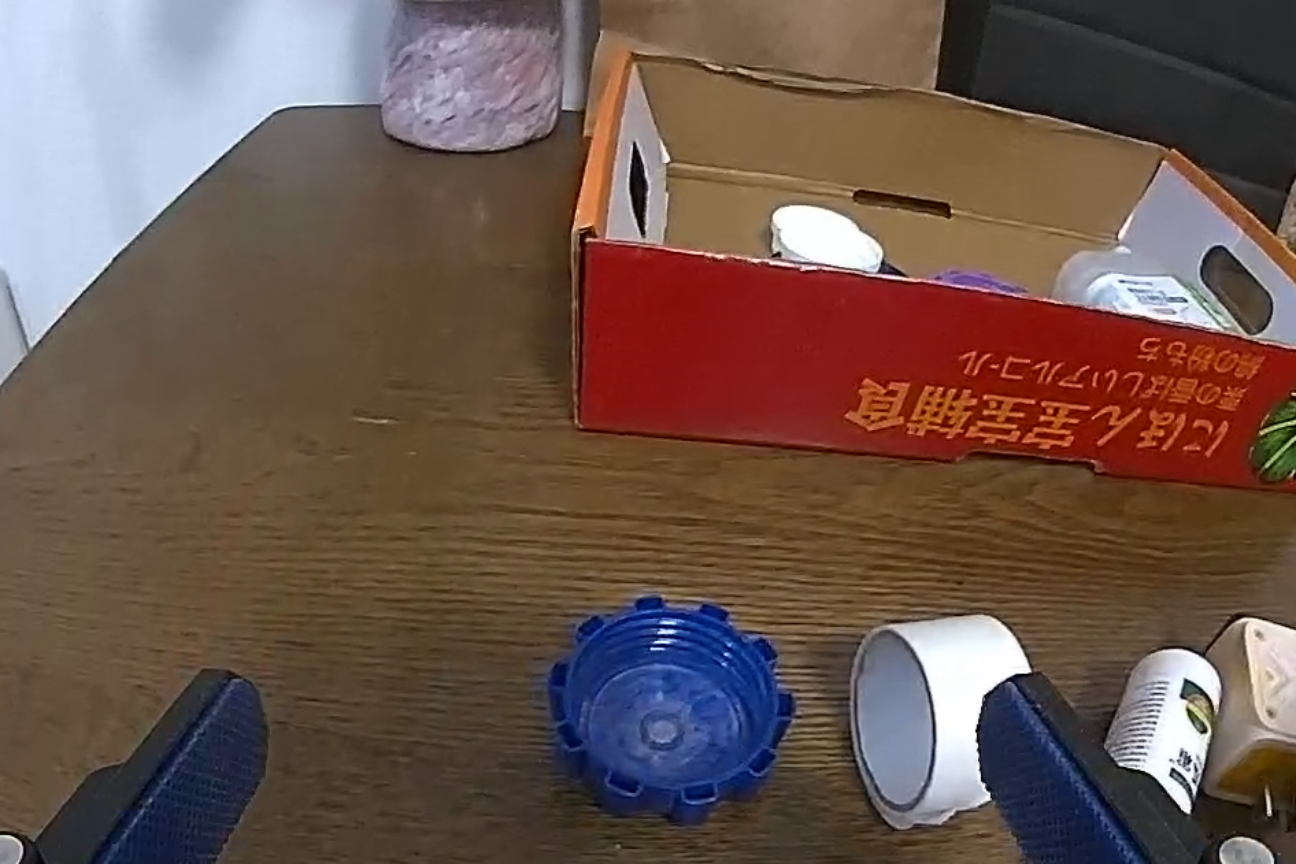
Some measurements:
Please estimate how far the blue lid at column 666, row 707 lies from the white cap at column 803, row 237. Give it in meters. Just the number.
0.195
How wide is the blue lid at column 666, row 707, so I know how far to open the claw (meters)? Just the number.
0.052
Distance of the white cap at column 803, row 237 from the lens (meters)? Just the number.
0.314
